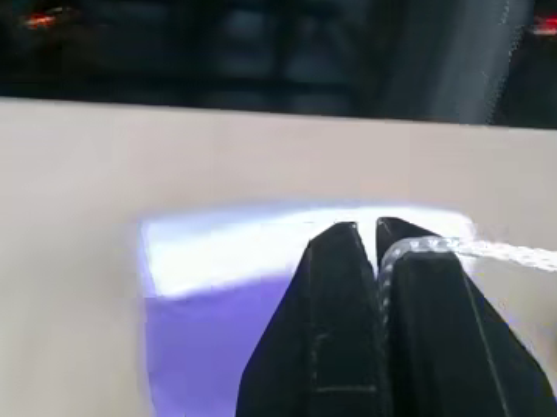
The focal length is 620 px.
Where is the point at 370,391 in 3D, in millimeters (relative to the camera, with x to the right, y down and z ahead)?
(9, 19, 62)

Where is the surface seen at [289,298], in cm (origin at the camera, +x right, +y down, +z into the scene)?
(0.1, 1.1, 7.6)

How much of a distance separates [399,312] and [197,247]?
0.403ft

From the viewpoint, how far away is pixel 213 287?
18.4 centimetres

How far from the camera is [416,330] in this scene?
0.221 feet

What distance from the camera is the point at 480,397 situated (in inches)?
2.38

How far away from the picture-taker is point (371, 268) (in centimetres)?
7.9

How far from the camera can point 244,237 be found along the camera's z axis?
19.1cm

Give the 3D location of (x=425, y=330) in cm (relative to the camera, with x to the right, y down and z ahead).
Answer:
(1.6, 1.3, 6.7)

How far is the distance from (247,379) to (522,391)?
0.029m

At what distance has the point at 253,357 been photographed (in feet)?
0.236

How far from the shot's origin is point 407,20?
89.3 centimetres

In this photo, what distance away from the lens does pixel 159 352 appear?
0.596 ft

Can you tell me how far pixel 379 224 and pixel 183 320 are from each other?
0.108 meters

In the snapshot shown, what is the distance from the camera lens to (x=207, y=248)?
0.188 metres
